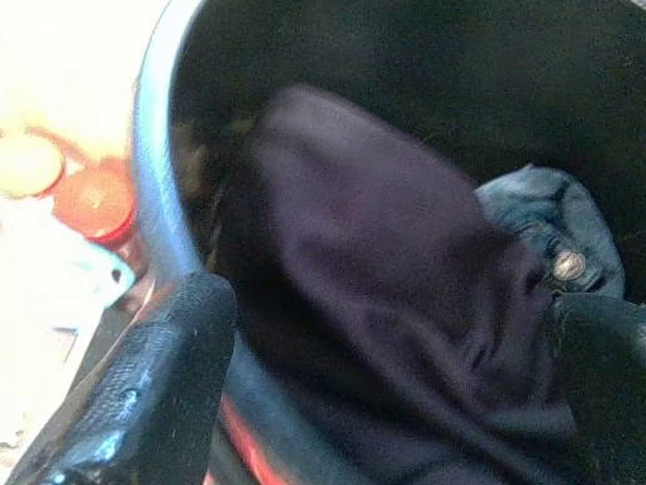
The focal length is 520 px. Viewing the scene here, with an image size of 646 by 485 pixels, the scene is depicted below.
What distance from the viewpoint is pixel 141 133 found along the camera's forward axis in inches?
5.78

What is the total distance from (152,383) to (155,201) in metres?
0.081

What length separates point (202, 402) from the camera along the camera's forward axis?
7.9 centimetres

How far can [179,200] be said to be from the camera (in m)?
0.141

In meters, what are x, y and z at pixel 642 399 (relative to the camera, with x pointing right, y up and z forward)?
(0.044, -0.022, 0.069)

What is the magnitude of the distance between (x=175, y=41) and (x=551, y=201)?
0.288 meters

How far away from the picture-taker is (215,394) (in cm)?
8.8

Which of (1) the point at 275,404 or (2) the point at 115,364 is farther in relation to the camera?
(1) the point at 275,404

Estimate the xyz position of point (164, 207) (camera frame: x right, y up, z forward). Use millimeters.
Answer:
(-42, 9, 137)

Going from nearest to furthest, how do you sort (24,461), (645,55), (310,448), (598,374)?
1. (24,461)
2. (598,374)
3. (310,448)
4. (645,55)

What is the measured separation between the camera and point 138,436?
0.192 ft

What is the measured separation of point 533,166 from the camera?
0.377m

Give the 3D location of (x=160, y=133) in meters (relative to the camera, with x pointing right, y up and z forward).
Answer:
(-0.046, 0.031, 0.148)

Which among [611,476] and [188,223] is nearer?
[611,476]

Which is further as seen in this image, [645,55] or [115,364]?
[645,55]

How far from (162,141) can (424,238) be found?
11.5 cm

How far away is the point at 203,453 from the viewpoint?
3.22 inches

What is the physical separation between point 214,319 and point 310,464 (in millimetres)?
43

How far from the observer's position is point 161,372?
66mm

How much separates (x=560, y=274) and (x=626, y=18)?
157 mm

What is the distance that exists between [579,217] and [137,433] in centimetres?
36.0

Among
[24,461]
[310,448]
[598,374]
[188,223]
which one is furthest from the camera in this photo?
[188,223]

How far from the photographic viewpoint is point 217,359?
88 mm
